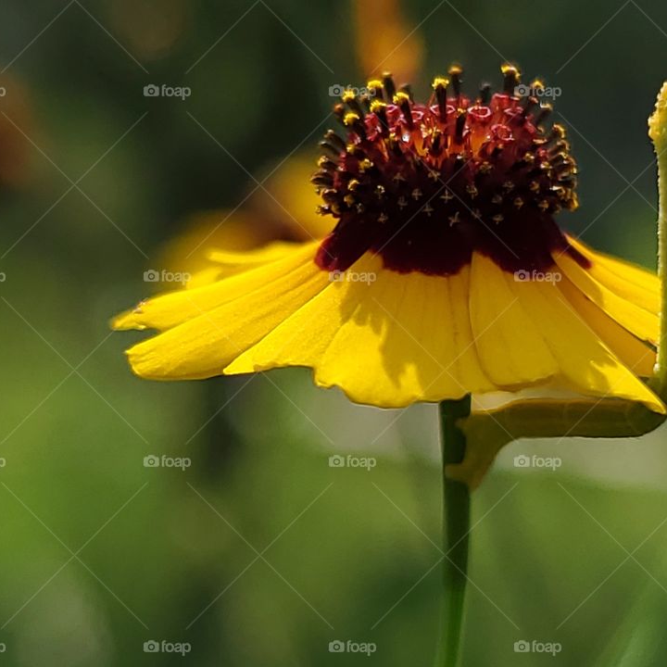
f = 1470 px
The yellow petal at [381, 339] vs the surface at [342, 60], which is nearer the lens?
1) the surface at [342, 60]
2) the yellow petal at [381, 339]
2)
How far does the camera sit from the surface at [56, 303]?
1) 7.1 in
2) 1.8 in
3) 3.6 in
3)
Given 4 in, is the maroon disc florets at [446, 178] nearer the camera than that?
1) No
2) Yes
2)
The yellow petal at [381, 339] from the maroon disc florets at [446, 178], distance, in inches?
0.4 in
How far is the surface at [56, 569] from me, looking through this camera?
1) 2.3 in
2) 3.3 in
2)
What is the distance between the surface at [56, 569] and the surface at [342, 60], measured point to point?
1) 2.9 in
2) 1.4 in
3) 2.0 in
2)
i need the depth for the surface at [251, 571]
1) 3.3 in
2) 1.5 in
1)
Estimate the real-world distance between the surface at [56, 303] and the surface at [251, 571].
1) 0.8 in
2) 0.4 in
1)
